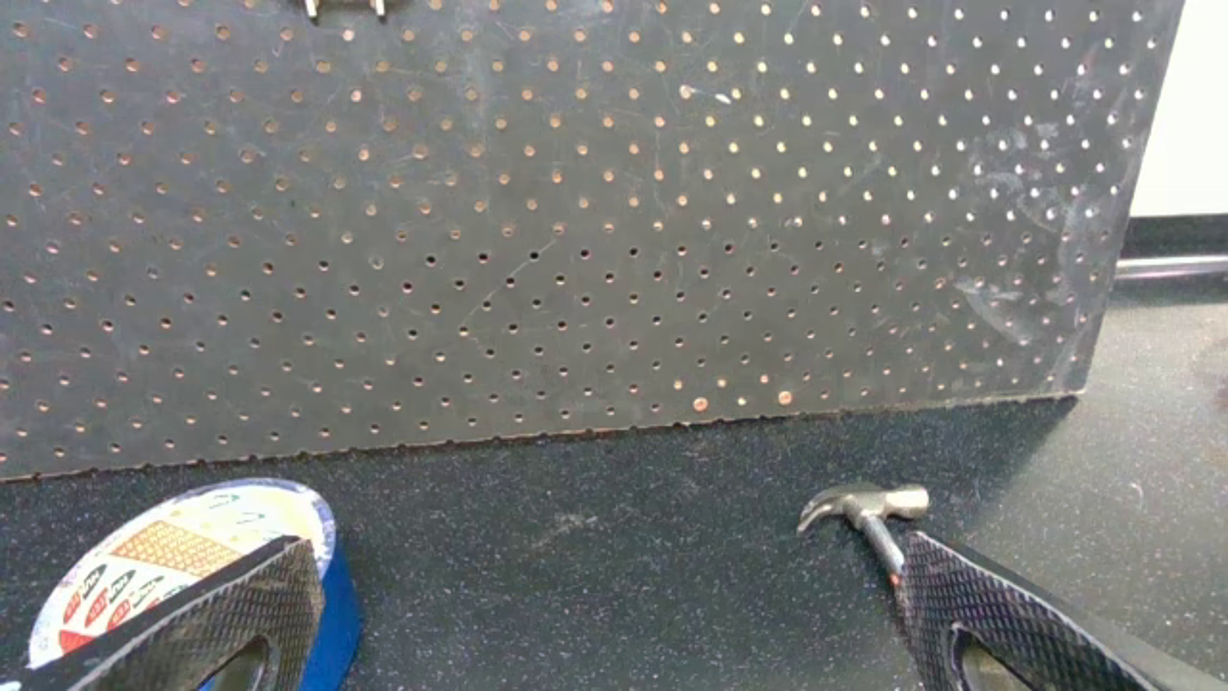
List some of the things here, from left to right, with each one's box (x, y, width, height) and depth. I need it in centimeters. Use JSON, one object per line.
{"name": "black perforated metal panel", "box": [0, 0, 1180, 476], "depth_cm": 29.3}
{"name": "blue tape roll", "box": [29, 478, 332, 213], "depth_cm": 23.6}

